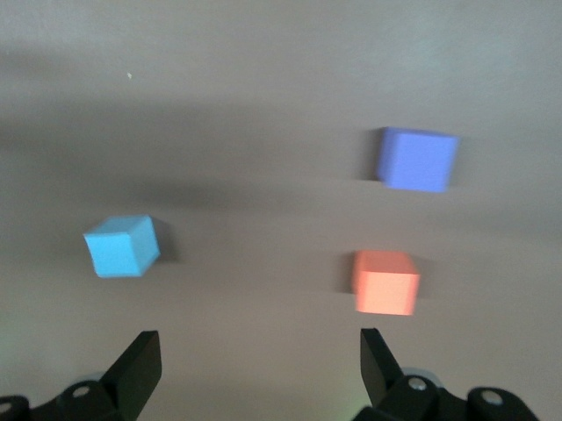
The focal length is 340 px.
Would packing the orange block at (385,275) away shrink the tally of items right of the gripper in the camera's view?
yes

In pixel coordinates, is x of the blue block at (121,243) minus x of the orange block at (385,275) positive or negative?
negative

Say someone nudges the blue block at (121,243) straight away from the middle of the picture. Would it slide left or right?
left

